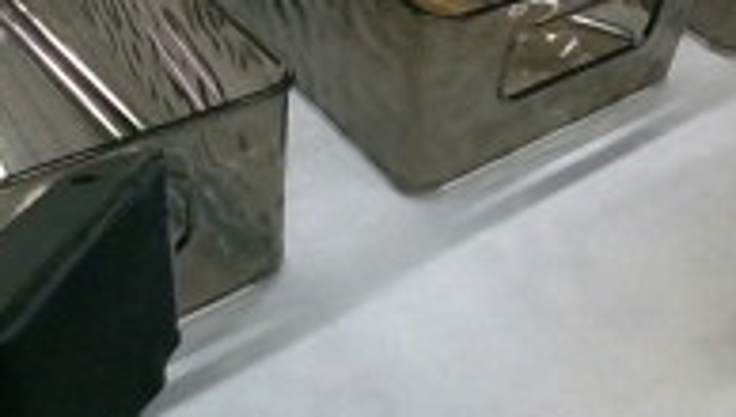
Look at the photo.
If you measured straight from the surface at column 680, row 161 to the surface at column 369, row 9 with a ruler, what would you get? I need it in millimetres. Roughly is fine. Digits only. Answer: 143
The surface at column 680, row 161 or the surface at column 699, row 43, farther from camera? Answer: surface at column 699, row 43
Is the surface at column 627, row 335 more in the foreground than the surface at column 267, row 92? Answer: no
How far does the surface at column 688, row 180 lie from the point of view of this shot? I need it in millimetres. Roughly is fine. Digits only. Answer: 313
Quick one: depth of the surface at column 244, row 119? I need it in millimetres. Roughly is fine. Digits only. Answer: 213
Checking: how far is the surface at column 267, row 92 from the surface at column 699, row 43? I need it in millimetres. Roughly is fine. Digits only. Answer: 257
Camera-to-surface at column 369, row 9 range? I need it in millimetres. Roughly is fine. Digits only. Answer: 267
